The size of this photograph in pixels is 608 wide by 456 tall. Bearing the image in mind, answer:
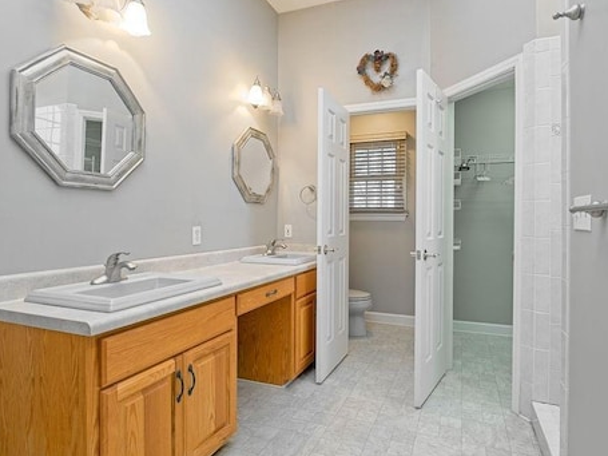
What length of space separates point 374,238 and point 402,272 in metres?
0.49

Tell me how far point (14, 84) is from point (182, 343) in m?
1.20

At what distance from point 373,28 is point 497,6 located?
120 cm

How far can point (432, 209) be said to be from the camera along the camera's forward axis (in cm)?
227

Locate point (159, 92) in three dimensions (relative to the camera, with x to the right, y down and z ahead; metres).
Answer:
(-0.83, -0.79, 2.20)

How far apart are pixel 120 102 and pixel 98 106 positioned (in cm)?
14

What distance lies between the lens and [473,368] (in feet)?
8.92

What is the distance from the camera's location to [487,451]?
5.65 feet

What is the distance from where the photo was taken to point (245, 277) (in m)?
2.09

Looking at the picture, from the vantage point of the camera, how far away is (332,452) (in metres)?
1.78

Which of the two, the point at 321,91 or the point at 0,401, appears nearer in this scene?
the point at 0,401

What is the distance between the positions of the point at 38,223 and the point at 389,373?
233 centimetres

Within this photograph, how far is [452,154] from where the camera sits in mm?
2712

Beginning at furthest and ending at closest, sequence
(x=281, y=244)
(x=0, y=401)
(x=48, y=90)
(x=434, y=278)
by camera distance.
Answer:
1. (x=281, y=244)
2. (x=434, y=278)
3. (x=48, y=90)
4. (x=0, y=401)

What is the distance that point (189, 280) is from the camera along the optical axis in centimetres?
174

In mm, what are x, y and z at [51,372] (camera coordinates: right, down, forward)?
(-826, 478, 1270)

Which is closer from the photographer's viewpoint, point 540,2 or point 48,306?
point 48,306

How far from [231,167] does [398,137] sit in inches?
79.2

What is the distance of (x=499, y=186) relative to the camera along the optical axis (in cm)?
348

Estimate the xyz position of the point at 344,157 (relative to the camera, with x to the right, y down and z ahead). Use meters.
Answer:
(0.34, -0.57, 2.87)

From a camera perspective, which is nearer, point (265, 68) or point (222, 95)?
point (222, 95)

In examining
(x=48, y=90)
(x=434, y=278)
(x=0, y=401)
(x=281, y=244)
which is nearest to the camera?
(x=0, y=401)

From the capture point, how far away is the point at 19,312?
1.33 metres
